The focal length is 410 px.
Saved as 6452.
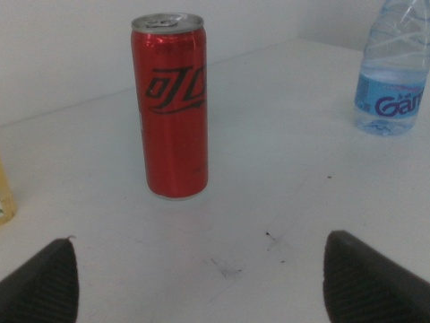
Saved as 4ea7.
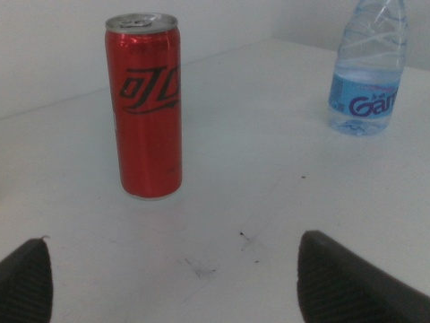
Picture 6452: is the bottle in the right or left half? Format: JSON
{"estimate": "right"}
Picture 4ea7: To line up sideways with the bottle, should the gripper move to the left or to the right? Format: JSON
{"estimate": "right"}
